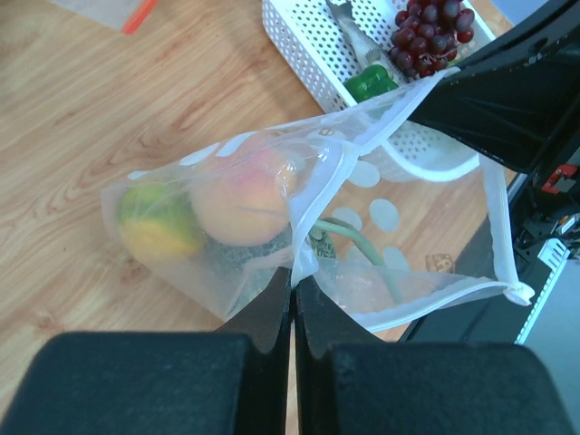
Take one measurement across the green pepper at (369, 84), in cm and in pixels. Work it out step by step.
Physical span ≈ 4.4 cm
Endpoints: (353, 95), (387, 74)
Span in pixels = √((387 − 353)² + (95 − 74)²) = 40 px
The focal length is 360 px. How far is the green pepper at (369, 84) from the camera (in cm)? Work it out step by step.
Distance = focal length × physical span / span in pixels = 360 × 4.4 / 40 = 39.6 cm
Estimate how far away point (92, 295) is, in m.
0.34
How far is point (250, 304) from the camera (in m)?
0.10
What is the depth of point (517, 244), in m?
0.48
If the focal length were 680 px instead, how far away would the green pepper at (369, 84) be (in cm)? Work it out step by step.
Distance = focal length × physical span / span in pixels = 680 × 4.4 / 40 = 74.8 cm
